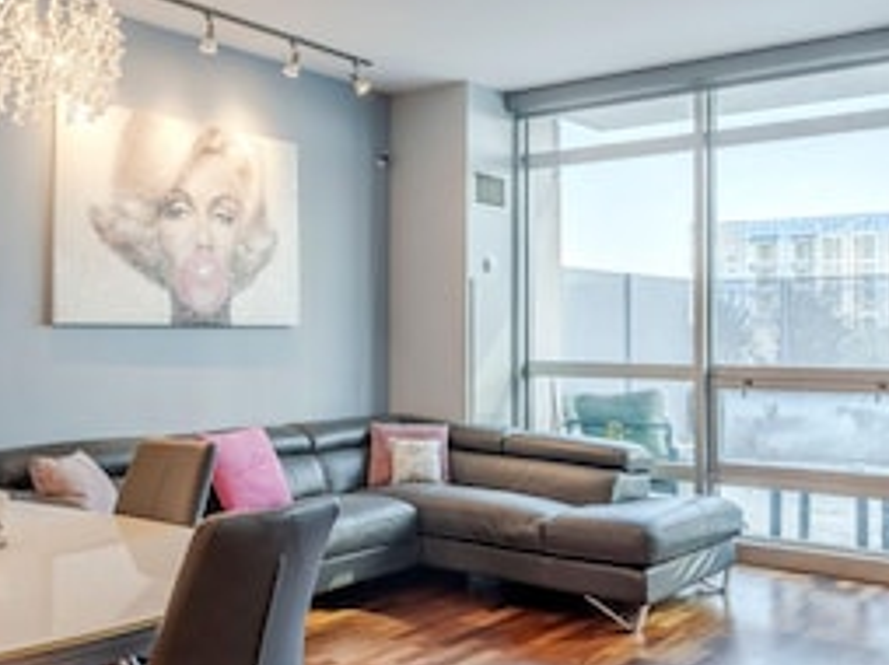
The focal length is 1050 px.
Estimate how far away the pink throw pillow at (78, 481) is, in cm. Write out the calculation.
Opposite edges: (28, 469), (117, 489)
Real size ≈ 36.7 cm
Apparent size = √((117 − 28)² + (489 − 469)²) = 91 px
Distance from the camera = focal length × real size / apparent size = 1050 × 36.7 / 91 = 423.5 cm
